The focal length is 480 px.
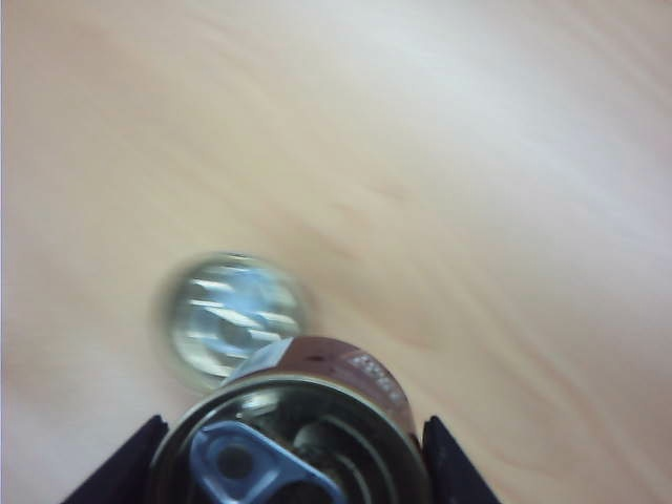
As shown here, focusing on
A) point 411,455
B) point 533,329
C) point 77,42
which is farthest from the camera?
point 77,42

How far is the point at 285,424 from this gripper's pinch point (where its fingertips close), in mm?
5

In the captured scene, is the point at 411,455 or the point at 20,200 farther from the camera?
the point at 20,200

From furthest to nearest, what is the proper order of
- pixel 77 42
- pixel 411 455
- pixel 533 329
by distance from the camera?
pixel 77 42, pixel 533 329, pixel 411 455

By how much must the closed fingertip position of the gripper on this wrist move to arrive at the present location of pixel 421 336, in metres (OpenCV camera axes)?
(0.044, 0.001, 0.113)

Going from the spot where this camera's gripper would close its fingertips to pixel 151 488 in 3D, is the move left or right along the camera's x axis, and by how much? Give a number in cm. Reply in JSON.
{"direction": "left", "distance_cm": 2.5}

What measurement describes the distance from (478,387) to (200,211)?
0.147 meters

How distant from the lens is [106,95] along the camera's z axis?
9.09 inches

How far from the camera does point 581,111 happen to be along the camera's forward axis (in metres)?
0.218

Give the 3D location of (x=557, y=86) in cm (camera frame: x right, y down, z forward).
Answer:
(9.8, -7.5, 22.0)

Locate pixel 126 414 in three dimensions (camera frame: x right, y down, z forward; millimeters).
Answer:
(-95, 72, 211)

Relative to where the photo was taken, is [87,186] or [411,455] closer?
[411,455]

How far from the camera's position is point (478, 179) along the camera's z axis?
21.6 cm

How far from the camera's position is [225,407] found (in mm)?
96

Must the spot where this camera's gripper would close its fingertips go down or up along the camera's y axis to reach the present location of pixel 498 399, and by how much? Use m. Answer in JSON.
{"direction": "down", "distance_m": 0.026}

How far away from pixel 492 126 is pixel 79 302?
0.205m

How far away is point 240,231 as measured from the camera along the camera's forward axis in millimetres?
219

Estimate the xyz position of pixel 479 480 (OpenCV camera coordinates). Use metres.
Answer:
(0.023, 0.039, 0.081)

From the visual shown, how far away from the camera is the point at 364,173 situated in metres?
0.220

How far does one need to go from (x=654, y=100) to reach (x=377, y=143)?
0.126 metres

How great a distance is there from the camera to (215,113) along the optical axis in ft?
0.744

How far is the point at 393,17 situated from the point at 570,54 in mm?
84

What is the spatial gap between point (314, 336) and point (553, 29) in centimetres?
17.9

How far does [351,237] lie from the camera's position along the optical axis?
0.216 m

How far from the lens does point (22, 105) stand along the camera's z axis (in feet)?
0.764

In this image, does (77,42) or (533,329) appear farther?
(77,42)

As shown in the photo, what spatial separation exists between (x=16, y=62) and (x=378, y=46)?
17.9 cm
